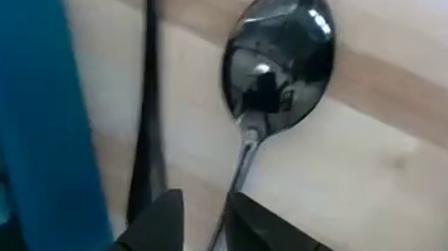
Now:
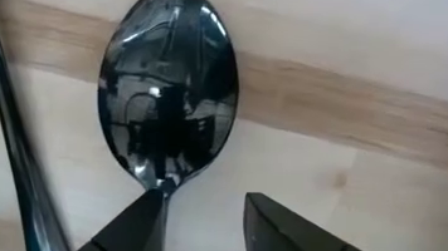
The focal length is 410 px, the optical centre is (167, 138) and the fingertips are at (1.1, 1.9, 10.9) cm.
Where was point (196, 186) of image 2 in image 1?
[275, 144]
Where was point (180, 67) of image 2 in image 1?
[286, 52]
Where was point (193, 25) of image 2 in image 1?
[302, 21]
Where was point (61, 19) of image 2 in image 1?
out of view
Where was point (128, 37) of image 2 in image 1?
[252, 18]
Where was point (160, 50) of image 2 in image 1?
[273, 36]
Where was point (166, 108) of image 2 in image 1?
[265, 82]
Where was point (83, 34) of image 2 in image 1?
[220, 8]
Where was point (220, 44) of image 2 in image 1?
[321, 40]
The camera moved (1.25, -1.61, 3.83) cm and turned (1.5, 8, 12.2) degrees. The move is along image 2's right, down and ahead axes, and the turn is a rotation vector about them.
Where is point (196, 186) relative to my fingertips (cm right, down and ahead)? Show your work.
Same point in image 1: (275, 144)
Lens distortion: small
With the camera's turn undone = (275, 144) rotated by (-1.5, -8, -12.2) degrees = (216, 138)
Disparity in y = 138 − 186 = -48 px
Pixels from centre = 138 − 138 = 0 px
Depth = (focal length × move down − pixels from centre × move ahead) ÷ disparity = (410 × (-1.61) − 0 × 3.83) ÷ (-48) = (-660.1 − 0) ÷ (-48) = -660.1 ÷ (-48) = 13.8 cm
Right of the camera = (x − centre x) × depth ÷ focal length = (196 − 167) × 13.8 ÷ 410 = 1.0 cm
Down from the camera = (y − centre y) × depth ÷ focal length = (186 − 138) × 13.8 ÷ 410 = 1.6 cm
From the fingertips = (right, down, depth) − fingertips = (1.0, 1.6, 13.8) − (1.1, 1.9, 10.9) = (-0.1, -0.3, 2.9) cm
Between the fingers? no
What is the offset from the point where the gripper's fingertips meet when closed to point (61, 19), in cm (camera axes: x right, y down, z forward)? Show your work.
Same point in image 1: out of view, so can't triangulate
Depth ≈ 11.8 cm
Right of the camera = (x − centre x) × depth ÷ focal length = (61 − 167) × 11.8 ÷ 410 = -3.1 cm
Down from the camera = (y − centre y) × depth ÷ focal length = (19 − 138) × 11.8 ÷ 410 = -3.4 cm
From the fingertips = (right, down, depth) − fingertips = (-3.1, -3.4, 11.8) − (1.1, 1.9, 10.9) = (-4.2, -5.3, 0.9) cm
Between the fingers? no
